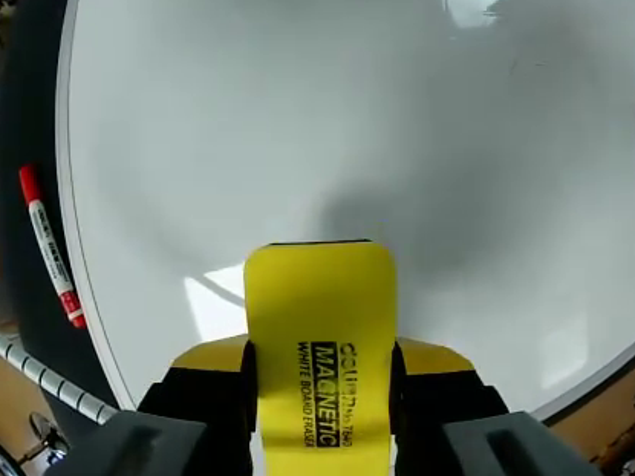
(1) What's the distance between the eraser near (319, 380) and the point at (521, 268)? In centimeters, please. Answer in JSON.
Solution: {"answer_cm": 15.7}
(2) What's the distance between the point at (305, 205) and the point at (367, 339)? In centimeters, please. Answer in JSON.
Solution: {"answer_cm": 10.2}
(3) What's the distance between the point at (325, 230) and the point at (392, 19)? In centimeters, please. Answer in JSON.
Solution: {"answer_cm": 14.6}
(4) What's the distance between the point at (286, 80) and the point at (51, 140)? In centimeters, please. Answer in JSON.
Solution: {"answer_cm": 20.7}
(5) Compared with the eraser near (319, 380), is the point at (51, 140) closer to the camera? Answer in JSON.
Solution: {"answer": false}
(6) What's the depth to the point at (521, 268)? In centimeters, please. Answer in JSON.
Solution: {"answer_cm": 17.9}
